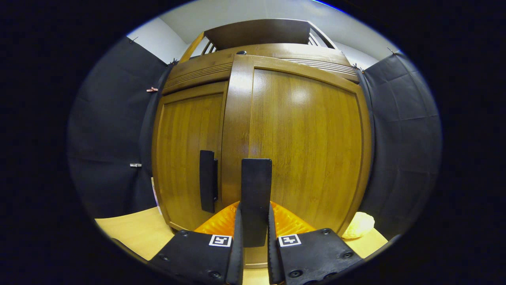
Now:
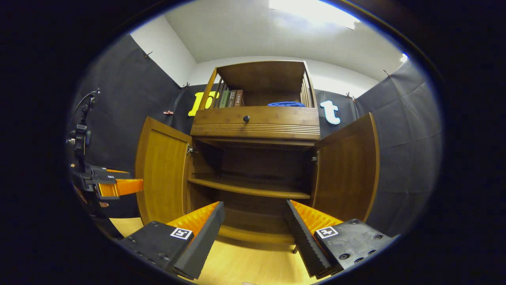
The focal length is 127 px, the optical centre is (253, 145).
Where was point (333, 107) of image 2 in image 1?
hidden
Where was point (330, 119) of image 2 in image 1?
hidden
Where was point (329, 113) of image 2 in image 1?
hidden
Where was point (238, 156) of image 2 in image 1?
hidden
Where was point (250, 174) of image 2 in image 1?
hidden
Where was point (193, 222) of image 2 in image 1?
on the gripper
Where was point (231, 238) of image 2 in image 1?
hidden
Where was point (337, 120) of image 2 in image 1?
hidden
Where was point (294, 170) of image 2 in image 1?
hidden
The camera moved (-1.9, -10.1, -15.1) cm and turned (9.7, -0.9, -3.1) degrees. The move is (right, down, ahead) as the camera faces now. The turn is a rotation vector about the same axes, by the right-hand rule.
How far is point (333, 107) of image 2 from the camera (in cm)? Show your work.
Same point in image 1: hidden, so can't triangulate
Estimated depth ≈ 104.8 cm
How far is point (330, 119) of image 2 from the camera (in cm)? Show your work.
Same point in image 1: hidden, so can't triangulate
Estimated depth ≈ 102.0 cm
